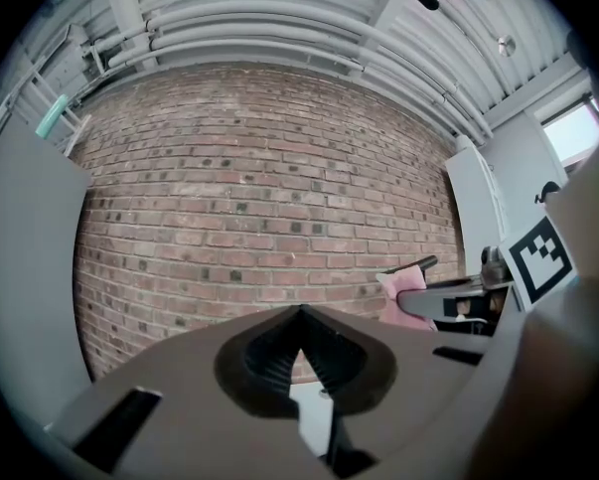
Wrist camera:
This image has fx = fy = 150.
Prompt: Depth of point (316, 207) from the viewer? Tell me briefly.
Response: Point (316, 207) sits 56.9 centimetres from the camera.

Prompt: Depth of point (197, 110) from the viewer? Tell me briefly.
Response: Point (197, 110) sits 50.7 centimetres from the camera.

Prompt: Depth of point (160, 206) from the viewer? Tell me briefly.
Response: Point (160, 206) sits 43.5 centimetres from the camera.

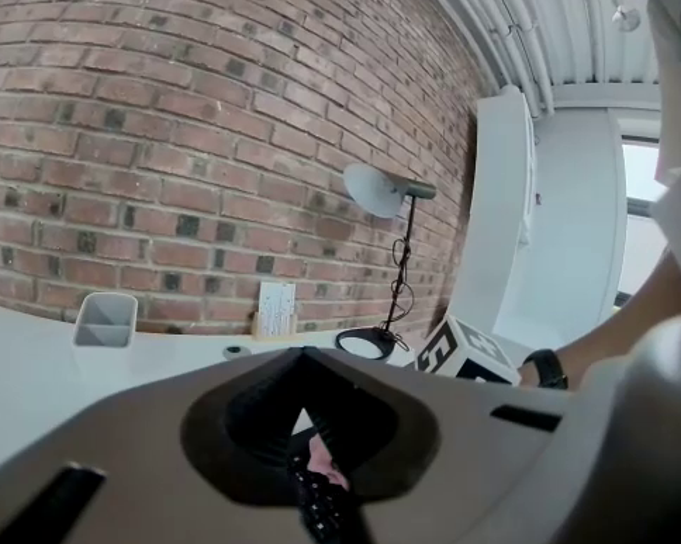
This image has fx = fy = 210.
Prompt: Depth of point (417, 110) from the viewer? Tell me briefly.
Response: Point (417, 110) sits 67.3 centimetres from the camera.

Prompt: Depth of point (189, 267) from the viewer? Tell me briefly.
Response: Point (189, 267) sits 36.1 centimetres from the camera.

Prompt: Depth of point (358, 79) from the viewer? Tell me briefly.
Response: Point (358, 79) sits 47.8 centimetres from the camera.

